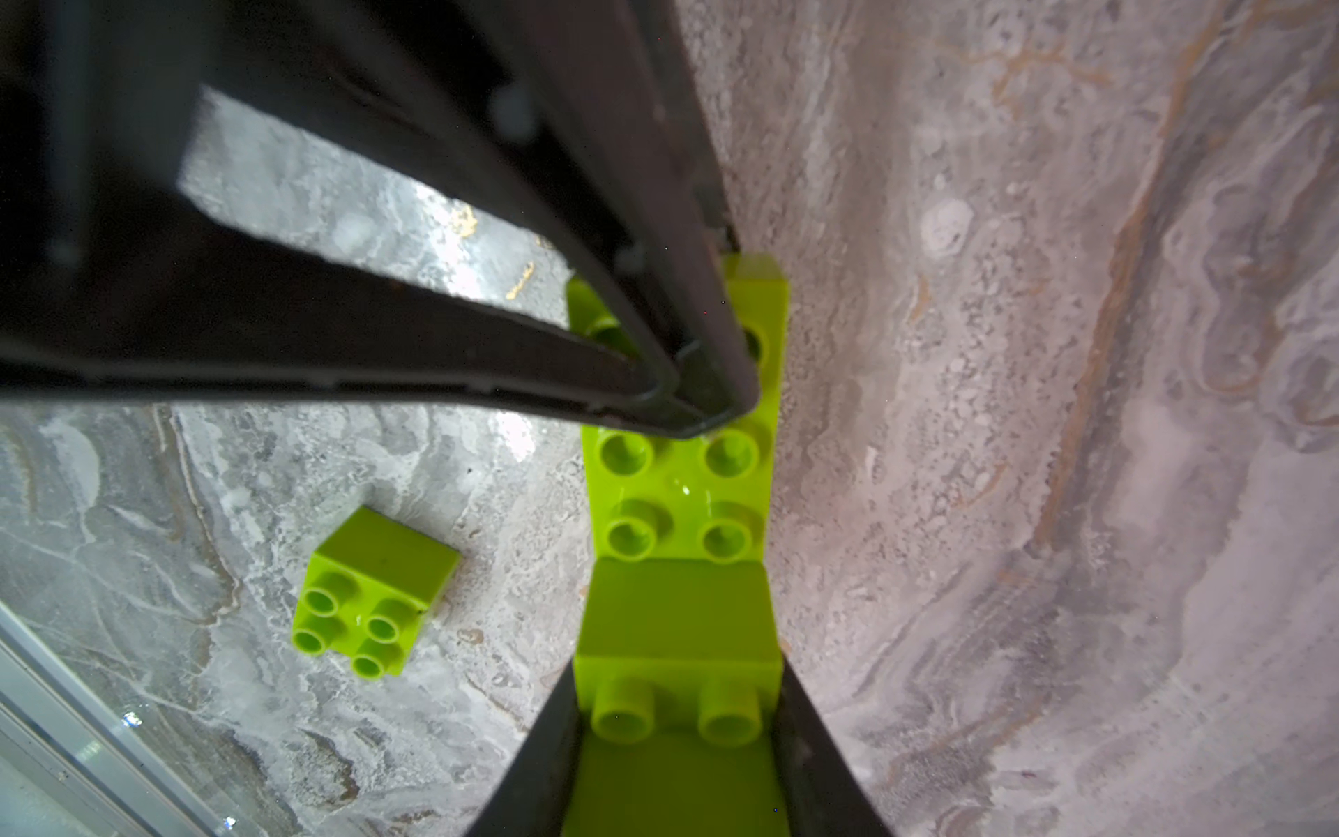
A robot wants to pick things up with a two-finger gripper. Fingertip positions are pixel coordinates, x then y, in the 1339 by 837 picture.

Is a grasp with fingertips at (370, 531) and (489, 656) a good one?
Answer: No

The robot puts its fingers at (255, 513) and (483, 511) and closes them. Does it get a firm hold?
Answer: No

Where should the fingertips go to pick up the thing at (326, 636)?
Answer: [[298, 534], [474, 619]]

